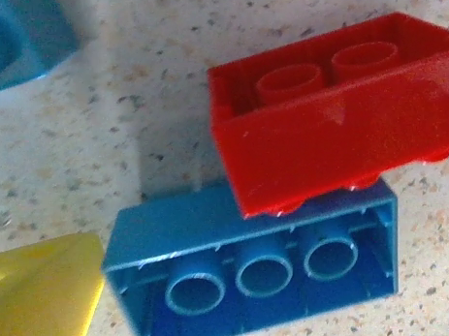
1. Going by the picture alone, is the red brick at (355, 119) up or down from the blue brick at (258, 274)? One word.
Up
2. For a robot that picked up the blue brick at (258, 274), which way would it carry it to reach the red brick at (355, 119), left or right in the frame?
Right
